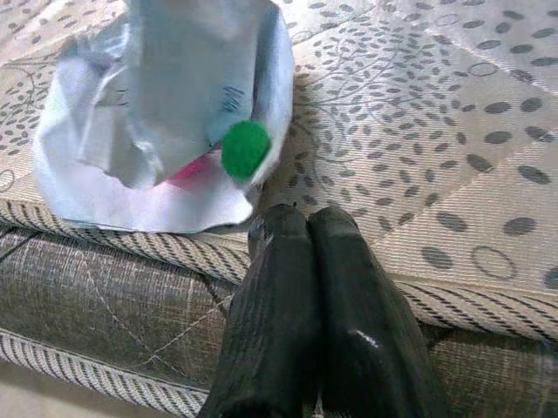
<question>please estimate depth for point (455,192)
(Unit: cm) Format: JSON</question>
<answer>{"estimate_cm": 10.3}</answer>
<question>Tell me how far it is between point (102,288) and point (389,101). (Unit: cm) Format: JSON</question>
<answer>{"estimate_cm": 11.8}</answer>
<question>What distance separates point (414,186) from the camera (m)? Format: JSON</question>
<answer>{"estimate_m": 0.108}</answer>
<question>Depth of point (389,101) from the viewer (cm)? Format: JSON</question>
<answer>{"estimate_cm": 13.0}</answer>
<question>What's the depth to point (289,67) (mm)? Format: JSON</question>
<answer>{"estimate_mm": 114}</answer>
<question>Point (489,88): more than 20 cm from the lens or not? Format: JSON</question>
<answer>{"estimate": false}</answer>
